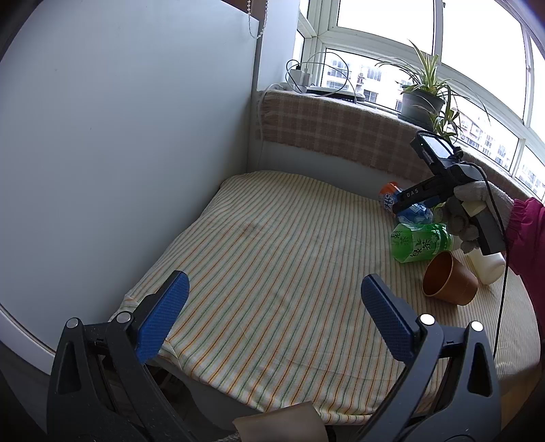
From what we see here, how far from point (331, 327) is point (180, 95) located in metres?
0.368

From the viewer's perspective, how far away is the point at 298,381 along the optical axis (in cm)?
15.0

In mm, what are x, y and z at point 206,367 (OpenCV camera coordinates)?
(-62, 142, 150)

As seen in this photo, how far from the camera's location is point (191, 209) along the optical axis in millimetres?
378

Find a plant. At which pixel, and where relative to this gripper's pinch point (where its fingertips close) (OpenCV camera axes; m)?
(427, 88), offset (0.459, -0.411, 0.273)

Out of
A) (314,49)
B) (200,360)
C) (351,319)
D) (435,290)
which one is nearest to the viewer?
(200,360)

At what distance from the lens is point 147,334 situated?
2.40 inches

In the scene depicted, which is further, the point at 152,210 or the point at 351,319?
the point at 152,210

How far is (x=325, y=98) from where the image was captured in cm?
46.7

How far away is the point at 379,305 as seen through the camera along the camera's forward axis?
0.270 feet

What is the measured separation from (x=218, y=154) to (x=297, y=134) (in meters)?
0.203

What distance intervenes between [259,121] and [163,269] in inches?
16.59

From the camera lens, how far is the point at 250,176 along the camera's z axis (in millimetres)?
483

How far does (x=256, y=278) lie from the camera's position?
24.8cm

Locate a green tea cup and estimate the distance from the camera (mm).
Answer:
[419, 241], 259 mm

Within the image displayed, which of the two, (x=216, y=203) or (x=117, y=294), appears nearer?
(x=117, y=294)

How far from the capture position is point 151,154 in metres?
0.241

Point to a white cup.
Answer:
(486, 265)

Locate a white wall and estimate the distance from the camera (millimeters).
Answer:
(119,152), 186 millimeters

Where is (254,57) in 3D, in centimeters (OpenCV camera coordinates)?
(-4.6, -38.9, 40.9)

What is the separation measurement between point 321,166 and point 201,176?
29.5cm
